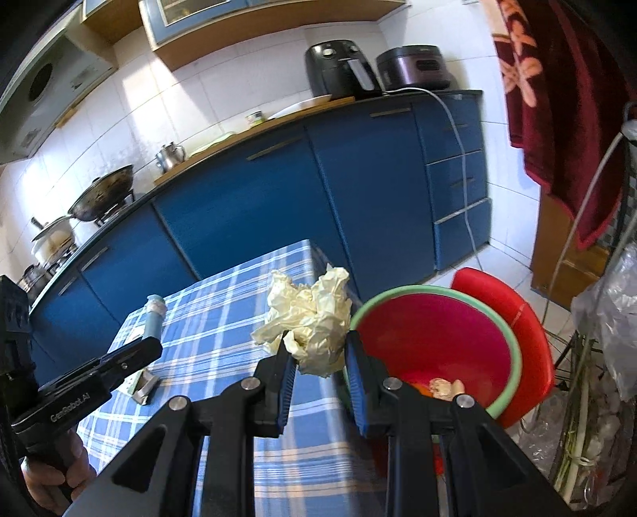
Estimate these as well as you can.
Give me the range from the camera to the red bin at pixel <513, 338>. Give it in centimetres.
The depth is 24 centimetres.
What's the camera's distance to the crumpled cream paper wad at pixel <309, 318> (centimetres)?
Roughly 11 centimetres.
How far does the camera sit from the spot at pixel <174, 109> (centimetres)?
I'd say 77 centimetres.
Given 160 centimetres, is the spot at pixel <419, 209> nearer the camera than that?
yep
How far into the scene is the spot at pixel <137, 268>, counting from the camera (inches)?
It's roughly 24 inches from the lens.
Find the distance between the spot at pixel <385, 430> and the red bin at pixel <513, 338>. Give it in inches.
Somewhere around 12 inches.
